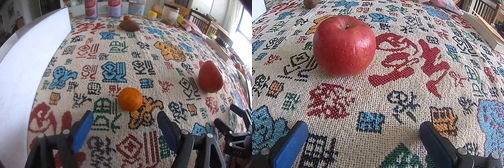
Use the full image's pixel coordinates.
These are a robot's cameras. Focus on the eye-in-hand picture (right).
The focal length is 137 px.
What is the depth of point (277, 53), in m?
0.179
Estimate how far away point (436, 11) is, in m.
0.341
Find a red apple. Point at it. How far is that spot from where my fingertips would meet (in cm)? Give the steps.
Where the fingertips would meet: pixel (364, 120), depth: about 12.9 cm
Red apple: pixel (344, 46), depth: about 11.2 cm
Ahead = object depth - fingertip depth = 11.2 - 12.9 = -1.7 cm
Right of the fingertips: about -1.7 cm
Down from the fingertips: about -6.8 cm
Distance = sqrt(ahead^2 + right^2 + down^2) = sqrt((-1.7)^2 + (-1.7)^2 + (-6.8)^2) = 7.2 cm
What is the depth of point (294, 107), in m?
0.121
